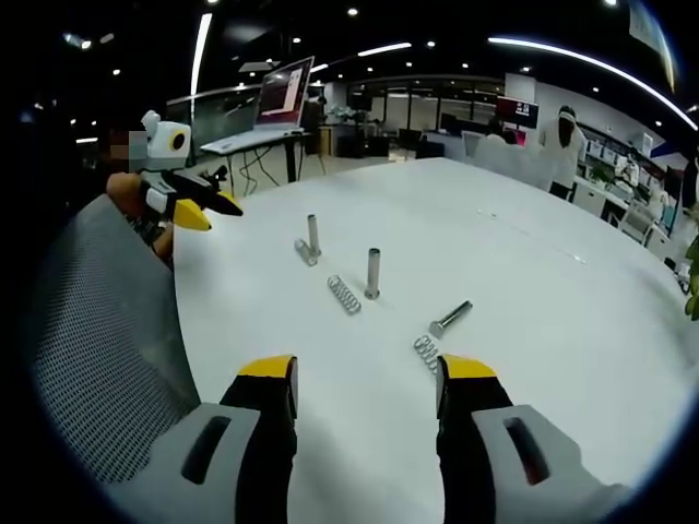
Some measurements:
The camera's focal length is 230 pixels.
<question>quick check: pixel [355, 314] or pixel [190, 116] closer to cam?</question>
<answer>pixel [355, 314]</answer>
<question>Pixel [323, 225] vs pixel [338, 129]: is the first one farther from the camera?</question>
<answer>No</answer>
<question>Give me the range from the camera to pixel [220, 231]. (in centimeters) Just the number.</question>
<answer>39.3</answer>
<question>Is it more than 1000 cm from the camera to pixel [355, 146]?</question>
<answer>No</answer>
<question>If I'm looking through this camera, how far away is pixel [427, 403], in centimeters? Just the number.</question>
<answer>14.9</answer>
